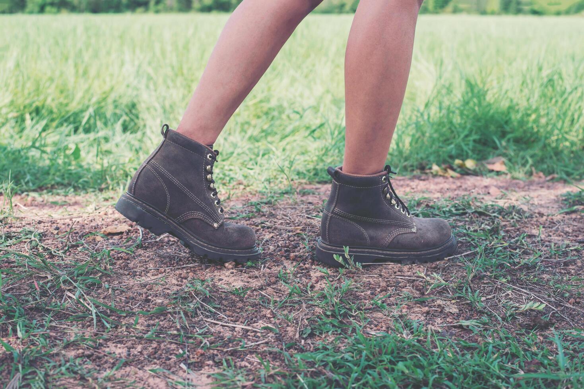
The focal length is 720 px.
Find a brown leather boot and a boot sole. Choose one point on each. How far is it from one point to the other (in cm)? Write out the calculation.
Brown leather boot: at (185, 201), depth ~ 139.0 cm
Boot sole: at (178, 232), depth ~ 139.7 cm
Difference in the image plane ~ 6.1 cm
Depth difference = 139.7 - 139.0 = 0.7 cm
Total distance = sqrt(difference in the image plane**2 + depth difference**2) = sqrt(6.1**2 + 0.7**2) = 6.1 cm
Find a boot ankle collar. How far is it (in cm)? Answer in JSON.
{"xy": [356, 178], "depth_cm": 139.9}
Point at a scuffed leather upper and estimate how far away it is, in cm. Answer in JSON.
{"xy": [374, 217], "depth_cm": 145.0}
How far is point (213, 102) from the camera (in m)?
1.349
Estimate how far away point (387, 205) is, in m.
1.450
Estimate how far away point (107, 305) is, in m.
1.242
